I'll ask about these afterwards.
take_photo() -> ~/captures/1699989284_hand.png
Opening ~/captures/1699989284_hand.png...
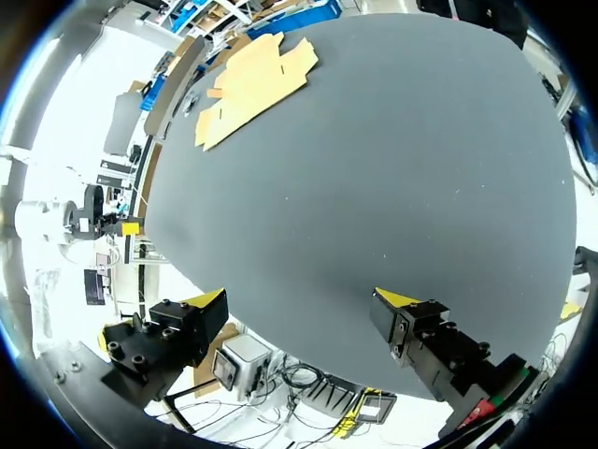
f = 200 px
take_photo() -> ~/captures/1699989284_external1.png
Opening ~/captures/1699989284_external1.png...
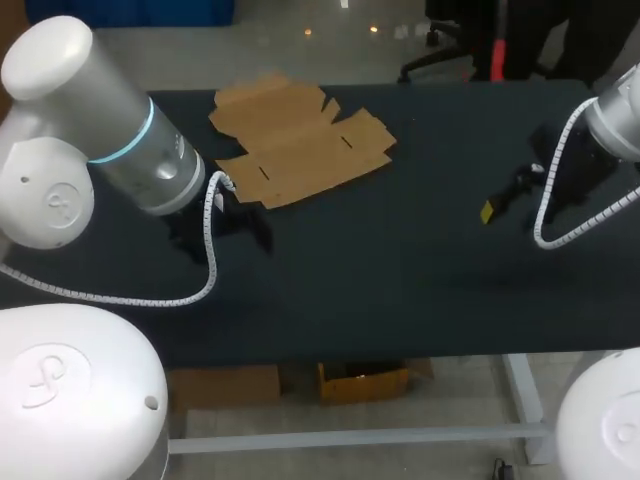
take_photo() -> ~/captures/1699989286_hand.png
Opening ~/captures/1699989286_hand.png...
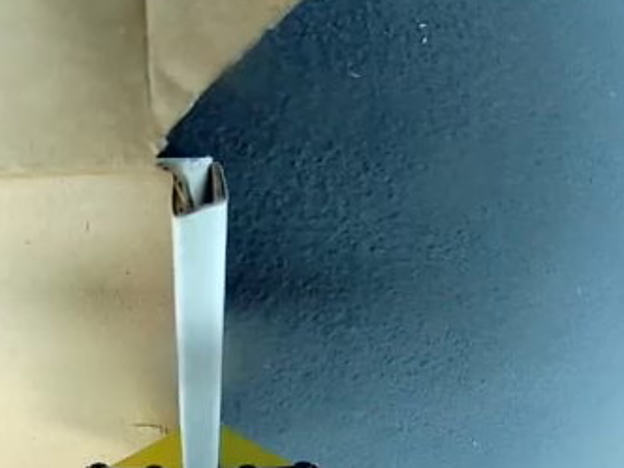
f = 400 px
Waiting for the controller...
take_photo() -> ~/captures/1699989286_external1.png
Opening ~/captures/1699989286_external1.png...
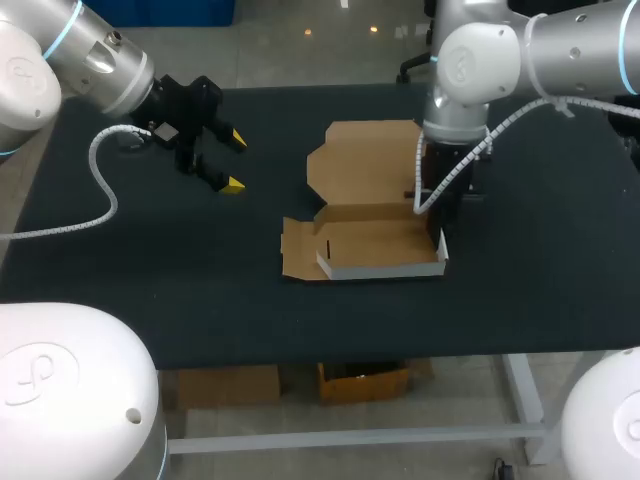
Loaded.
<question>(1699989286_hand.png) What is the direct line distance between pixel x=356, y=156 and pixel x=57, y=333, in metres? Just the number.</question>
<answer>0.086</answer>
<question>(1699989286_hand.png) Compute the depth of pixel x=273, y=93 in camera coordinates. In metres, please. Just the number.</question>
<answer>0.083</answer>
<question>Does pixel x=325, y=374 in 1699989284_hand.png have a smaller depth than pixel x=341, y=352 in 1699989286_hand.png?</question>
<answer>Nope.</answer>
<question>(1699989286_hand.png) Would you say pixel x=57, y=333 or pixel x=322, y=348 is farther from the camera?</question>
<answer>pixel x=322, y=348</answer>
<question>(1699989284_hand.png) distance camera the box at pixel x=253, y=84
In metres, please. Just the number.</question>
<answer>0.366</answer>
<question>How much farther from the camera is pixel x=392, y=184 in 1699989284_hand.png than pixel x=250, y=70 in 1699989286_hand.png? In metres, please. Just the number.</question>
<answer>0.125</answer>
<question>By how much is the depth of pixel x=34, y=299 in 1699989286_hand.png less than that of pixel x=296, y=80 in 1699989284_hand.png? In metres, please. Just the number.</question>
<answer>0.216</answer>
